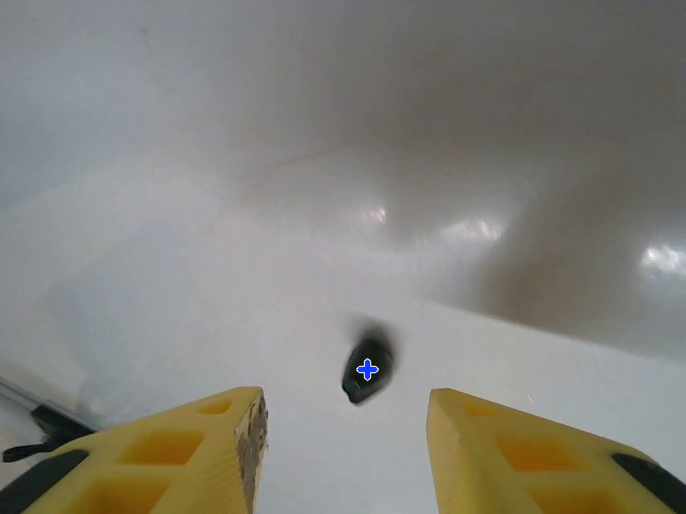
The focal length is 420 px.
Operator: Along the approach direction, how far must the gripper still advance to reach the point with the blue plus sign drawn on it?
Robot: Roughly 2.5 centimeters
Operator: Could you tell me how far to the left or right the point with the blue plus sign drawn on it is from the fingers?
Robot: Right by 0.6 centimeters
